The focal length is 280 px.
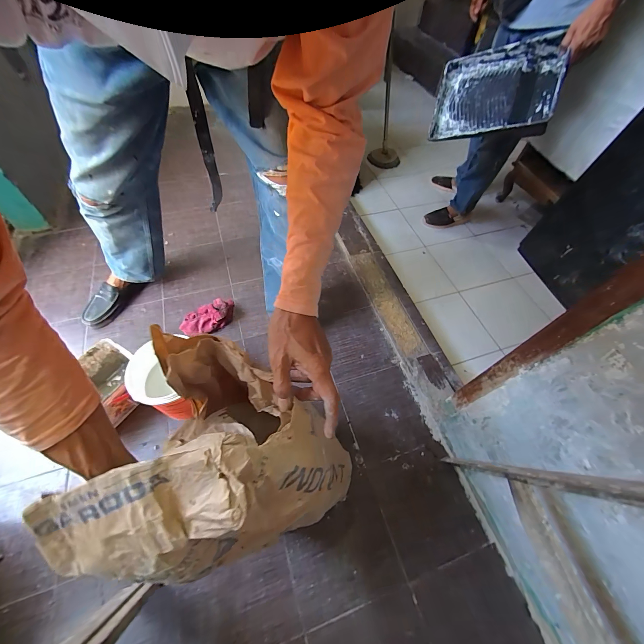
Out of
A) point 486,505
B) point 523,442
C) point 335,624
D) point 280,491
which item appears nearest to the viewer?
point 280,491

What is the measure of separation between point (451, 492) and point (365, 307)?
63.1 centimetres

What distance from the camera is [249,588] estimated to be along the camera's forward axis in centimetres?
64.6

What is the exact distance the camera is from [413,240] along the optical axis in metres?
1.435

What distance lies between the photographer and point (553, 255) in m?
1.307

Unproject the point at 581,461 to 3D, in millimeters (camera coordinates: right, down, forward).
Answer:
(403, 217, 442)

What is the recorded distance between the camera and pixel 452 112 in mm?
1005

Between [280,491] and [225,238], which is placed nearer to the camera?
[280,491]

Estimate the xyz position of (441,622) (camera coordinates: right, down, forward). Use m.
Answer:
(0.262, 0.659, 0.623)

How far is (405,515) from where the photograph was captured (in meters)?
0.723

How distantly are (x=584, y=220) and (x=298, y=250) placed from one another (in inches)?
56.83

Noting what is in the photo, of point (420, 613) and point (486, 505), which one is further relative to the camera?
point (486, 505)

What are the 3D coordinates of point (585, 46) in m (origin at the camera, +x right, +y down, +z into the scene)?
(0.737, -0.771, 0.794)

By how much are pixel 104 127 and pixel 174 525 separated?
2.202 feet

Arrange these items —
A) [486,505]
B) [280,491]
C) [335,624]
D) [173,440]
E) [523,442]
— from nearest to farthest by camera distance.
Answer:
[173,440] < [280,491] < [523,442] < [335,624] < [486,505]

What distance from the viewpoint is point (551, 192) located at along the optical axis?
1.343 m

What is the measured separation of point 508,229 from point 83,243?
6.902ft

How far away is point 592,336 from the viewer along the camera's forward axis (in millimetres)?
389

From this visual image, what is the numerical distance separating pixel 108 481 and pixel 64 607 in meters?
0.622

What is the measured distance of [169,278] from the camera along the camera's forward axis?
3.685 feet

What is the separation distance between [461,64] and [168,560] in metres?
1.518

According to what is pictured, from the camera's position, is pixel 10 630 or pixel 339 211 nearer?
pixel 339 211

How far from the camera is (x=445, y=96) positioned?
39.85 inches
